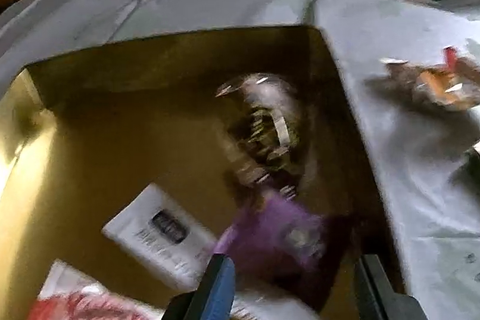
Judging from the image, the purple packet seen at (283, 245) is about 0.061 metres long.
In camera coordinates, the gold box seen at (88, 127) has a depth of 0.272 metres.
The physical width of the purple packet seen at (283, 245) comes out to 0.043 metres.
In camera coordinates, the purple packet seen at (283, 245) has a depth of 0.178 metres.
